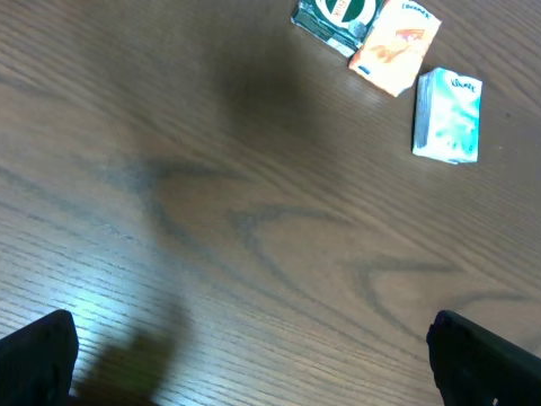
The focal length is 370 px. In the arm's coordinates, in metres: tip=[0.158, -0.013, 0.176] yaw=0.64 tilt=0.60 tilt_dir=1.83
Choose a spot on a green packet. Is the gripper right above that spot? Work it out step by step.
Green packet: at (335, 18)
Spot straight below the gripper: (186, 271)
Offset right in the picture ≈ 0.110 m
Offset up in the picture ≈ 0.199 m
Picture right, in the arm's axes = (cos(yaw), sin(yaw)) = (cos(0.64), sin(0.64)) = (0.802, 0.597)
Picture up, in the arm's axes = (-sin(yaw), cos(yaw)) = (-0.597, 0.802)
Move = offset right · picture right + offset up · picture up = 0.110 · (0.802, 0.597) + 0.199 · (-0.597, 0.802) = (-0.031, 0.225) m
Goal = tip + move = (0.158, -0.013) + (-0.031, 0.225) = (0.127, 0.212) m
Distance to move = √((-0.031)² + 0.225²) = 0.227 m
Lined up (within 0.02 m)? 0.227 ≥ 0.02, so no
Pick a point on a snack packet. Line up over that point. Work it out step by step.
Snack packet: at (388, 58)
Spot straight below the gripper: (186, 271)
Offset right in the picture ≈ 0.158 m
Offset up in the picture ≈ 0.174 m
Picture right, in the arm's axes = (cos(yaw), sin(yaw)) = (cos(0.64), sin(0.64)) = (0.802, 0.597)
Picture up, in the arm's axes = (-sin(yaw), cos(yaw)) = (-0.597, 0.802)
Move = offset right · picture right + offset up · picture up = 0.158 · (0.802, 0.597) + 0.174 · (-0.597, 0.802) = (0.023, 0.234) m
Goal = tip + move = (0.158, -0.013) + (0.023, 0.234) = (0.181, 0.221) m
Distance to move = √(0.023² + 0.234²) = 0.235 m
Lined up already (within 0.02 m)? 0.235 ≥ 0.02, so no
